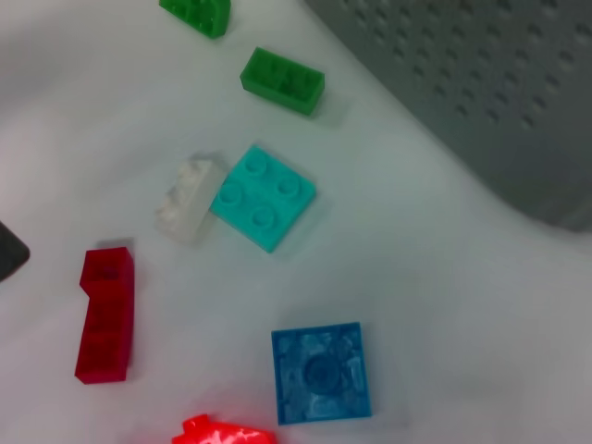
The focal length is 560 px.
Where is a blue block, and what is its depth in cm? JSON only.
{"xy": [320, 373], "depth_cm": 19.4}
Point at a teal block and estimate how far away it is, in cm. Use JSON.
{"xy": [264, 197], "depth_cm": 21.9}
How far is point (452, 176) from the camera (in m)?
0.225
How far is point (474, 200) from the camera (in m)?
0.222
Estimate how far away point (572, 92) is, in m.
0.135
